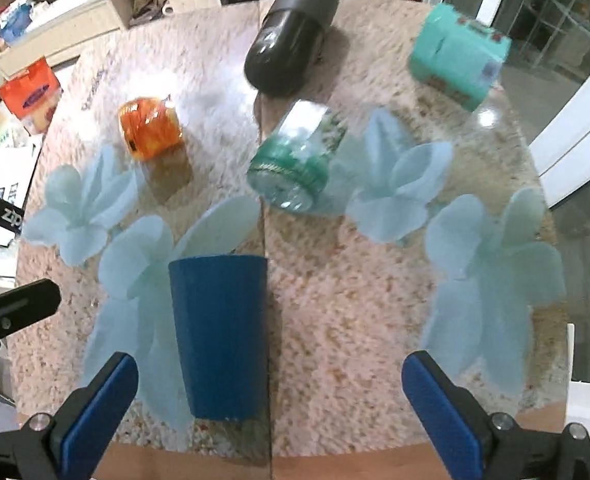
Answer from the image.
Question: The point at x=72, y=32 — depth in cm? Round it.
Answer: 128 centimeters

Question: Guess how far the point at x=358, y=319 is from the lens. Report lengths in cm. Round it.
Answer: 26 centimeters

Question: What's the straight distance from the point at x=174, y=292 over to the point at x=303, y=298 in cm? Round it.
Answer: 11 centimeters

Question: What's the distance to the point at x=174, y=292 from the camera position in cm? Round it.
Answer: 21 centimeters

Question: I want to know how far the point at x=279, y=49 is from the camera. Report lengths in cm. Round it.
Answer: 27 centimeters

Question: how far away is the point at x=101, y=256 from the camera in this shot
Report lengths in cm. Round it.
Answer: 29 centimeters

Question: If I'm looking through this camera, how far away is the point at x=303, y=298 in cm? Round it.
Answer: 27 centimeters

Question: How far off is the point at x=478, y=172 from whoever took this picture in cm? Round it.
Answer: 30 centimeters

